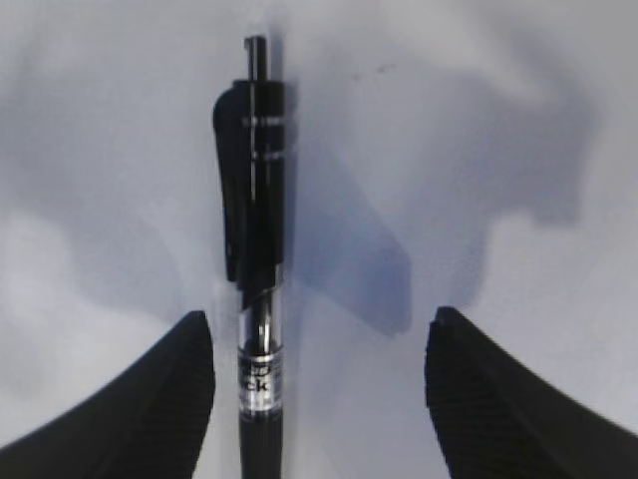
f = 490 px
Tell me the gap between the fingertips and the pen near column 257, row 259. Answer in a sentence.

It's 0.022m.

